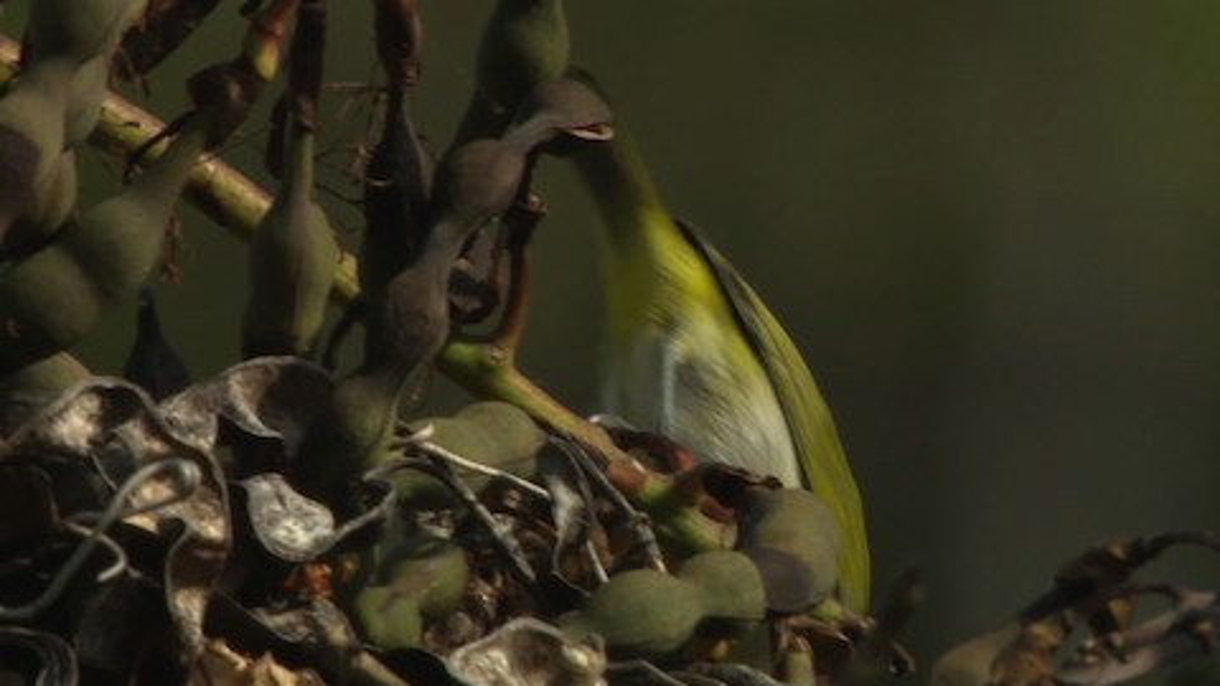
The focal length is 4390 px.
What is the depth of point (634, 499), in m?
0.73
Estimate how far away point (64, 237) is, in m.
0.67
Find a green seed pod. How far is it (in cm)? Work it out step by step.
Pixel: (291, 262)
Edge pixels: (278, 354), (306, 130)
Size in the image = sqrt((306 - 278)**2 + (354 - 130)**2) = 226 px
True size ~ 3.4 cm
Distance from the camera = focal length * true size / size in the image = 4390 * 3.4 / 226 = 66.0 cm
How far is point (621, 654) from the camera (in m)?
0.67
